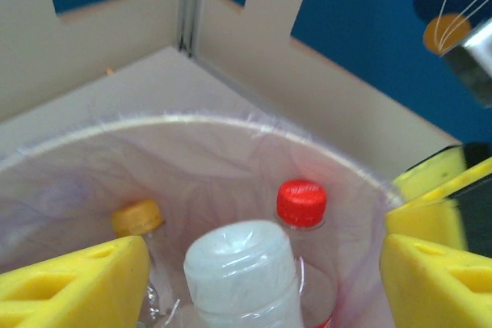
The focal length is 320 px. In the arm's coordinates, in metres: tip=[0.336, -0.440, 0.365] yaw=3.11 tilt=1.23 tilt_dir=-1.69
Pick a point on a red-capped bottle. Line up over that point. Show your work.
Red-capped bottle: pixel (302, 199)
Going straight down, the gripper lands at: (227, 313)
Gap right in the picture ≈ 0.039 m
Gap up in the picture ≈ 0.063 m
Picture right, in the arm's axes = (cos(yaw), sin(yaw)) = (cos(3.11), sin(3.11)) = (-1.000, 0.032)
Picture up, in the arm's axes = (-sin(yaw), cos(yaw)) = (-0.032, -1.000)
Move = gap right × picture right + gap up × picture up = 0.039 × (-1.000, 0.032) + 0.063 × (-0.032, -1.000) = (-0.041, -0.062) m
Target = tip + move = (0.336, -0.440) + (-0.041, -0.062) = (0.295, -0.502) m
Distance to move = √((-0.041)² + (-0.062)²) = 0.074 m
Already lined up (within 0.02 m)? 0.074 ≥ 0.02, so no
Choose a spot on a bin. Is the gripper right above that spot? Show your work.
Bin: pixel (214, 170)
Going straight down, the gripper lands at: (227, 313)
Gap right in the picture ≈ -0.014 m
Gap up in the picture ≈ 0.084 m
Picture right, in the arm's axes = (cos(yaw), sin(yaw)) = (cos(3.11), sin(3.11)) = (-1.000, 0.032)
Picture up, in the arm's axes = (-sin(yaw), cos(yaw)) = (-0.032, -1.000)
Move = gap right × picture right + gap up × picture up = -0.014 × (-1.000, 0.032) + 0.084 × (-0.032, -1.000) = (0.011, -0.084) m
Target = tip + move = (0.336, -0.440) + (0.011, -0.084) = (0.347, -0.524) m
Distance to move = √(0.011² + (-0.084)²) = 0.085 m
Lined up (within 0.02 m)? 0.085 ≥ 0.02, so no
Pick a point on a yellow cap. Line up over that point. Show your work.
Yellow cap: pixel (139, 218)
Going straight down, the gripper lands at: (227, 313)
Gap right in the picture ≈ -0.055 m
Gap up in the picture ≈ 0.059 m
Picture right, in the arm's axes = (cos(yaw), sin(yaw)) = (cos(3.11), sin(3.11)) = (-1.000, 0.032)
Picture up, in the arm's axes = (-sin(yaw), cos(yaw)) = (-0.032, -1.000)
Move = gap right × picture right + gap up × picture up = -0.055 × (-1.000, 0.032) + 0.059 × (-0.032, -1.000) = (0.053, -0.061) m
Target = tip + move = (0.336, -0.440) + (0.053, -0.061) = (0.389, -0.501) m
Distance to move = √(0.053² + (-0.061)²) = 0.081 m
Already lined up (within 0.02 m)? 0.081 ≥ 0.02, so no
